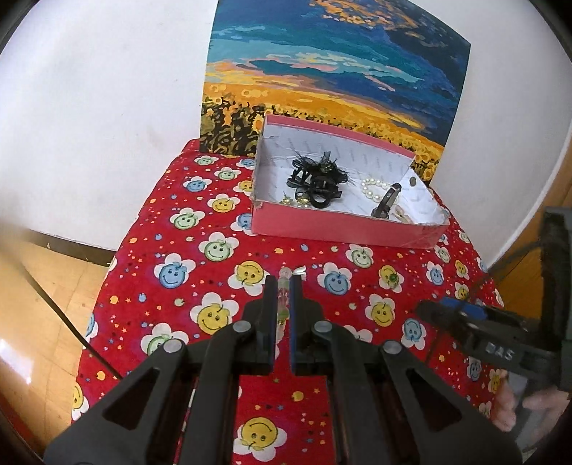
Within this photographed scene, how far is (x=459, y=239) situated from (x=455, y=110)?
10.63 inches

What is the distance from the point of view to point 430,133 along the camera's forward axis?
351 mm

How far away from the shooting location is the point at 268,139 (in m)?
0.325

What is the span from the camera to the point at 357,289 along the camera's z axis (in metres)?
0.220

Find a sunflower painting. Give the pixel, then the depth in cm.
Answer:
[332, 77], 29.4 cm

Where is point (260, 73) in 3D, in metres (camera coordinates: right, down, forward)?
(-0.040, -0.252, 0.286)

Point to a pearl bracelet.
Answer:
(374, 188)

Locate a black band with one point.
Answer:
(387, 204)

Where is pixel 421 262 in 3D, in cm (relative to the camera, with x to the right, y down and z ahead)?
(18.9, 4.2, 26.6)

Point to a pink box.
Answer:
(343,229)

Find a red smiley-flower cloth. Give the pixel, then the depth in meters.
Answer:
[213,251], 0.218 meters

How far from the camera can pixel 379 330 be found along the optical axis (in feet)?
0.616

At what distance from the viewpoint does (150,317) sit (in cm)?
15.5

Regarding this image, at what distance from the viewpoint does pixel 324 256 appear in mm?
242

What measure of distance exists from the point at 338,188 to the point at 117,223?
0.636 metres

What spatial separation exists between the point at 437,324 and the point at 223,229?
23.4 centimetres

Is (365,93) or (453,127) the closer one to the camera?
(365,93)

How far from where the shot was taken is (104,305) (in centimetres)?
14.6

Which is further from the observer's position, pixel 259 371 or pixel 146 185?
pixel 146 185

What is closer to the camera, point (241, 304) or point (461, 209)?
point (241, 304)

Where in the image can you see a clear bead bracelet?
(284, 293)

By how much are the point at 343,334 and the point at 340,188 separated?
298 mm

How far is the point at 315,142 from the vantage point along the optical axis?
13.16 inches
